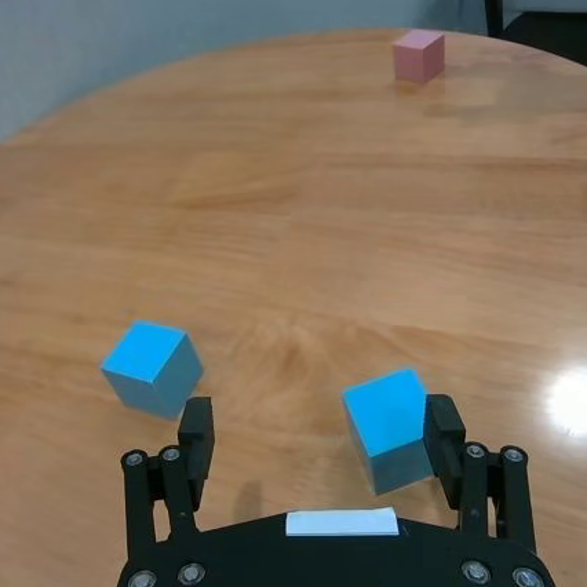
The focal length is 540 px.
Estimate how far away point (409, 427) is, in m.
0.19
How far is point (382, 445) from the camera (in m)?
0.19
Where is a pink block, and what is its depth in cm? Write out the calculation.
Position in the image: (418, 51)
Opposite edges: (418, 29), (418, 81)
Span in the image = 81 − 29 = 52 px
Real span ≈ 4.4 cm
Depth = focal length × real span ÷ span in the image = 540 × 4.4 ÷ 52 = 45.7 cm
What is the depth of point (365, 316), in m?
0.28
